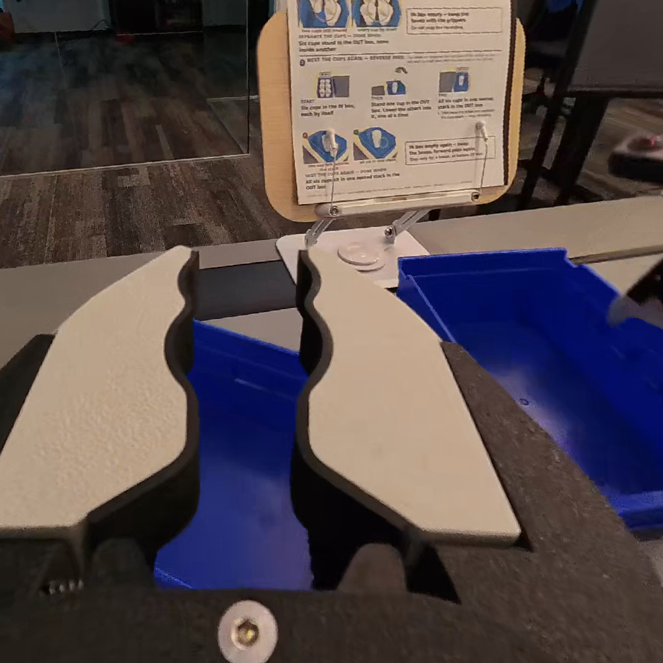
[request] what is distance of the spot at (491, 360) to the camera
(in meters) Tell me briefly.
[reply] Depth: 0.63 m.
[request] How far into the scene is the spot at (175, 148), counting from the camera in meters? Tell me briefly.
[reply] Approximately 2.99 m.
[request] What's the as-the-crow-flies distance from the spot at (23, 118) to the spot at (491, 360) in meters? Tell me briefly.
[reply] That's roughly 3.95 m.
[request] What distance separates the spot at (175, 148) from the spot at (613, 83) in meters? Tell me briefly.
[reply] I get 2.56 m.
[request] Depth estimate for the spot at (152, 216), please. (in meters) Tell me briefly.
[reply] Roughly 2.27 m from the viewpoint.
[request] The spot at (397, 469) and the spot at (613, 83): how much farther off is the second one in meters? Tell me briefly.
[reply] 1.01 m farther.
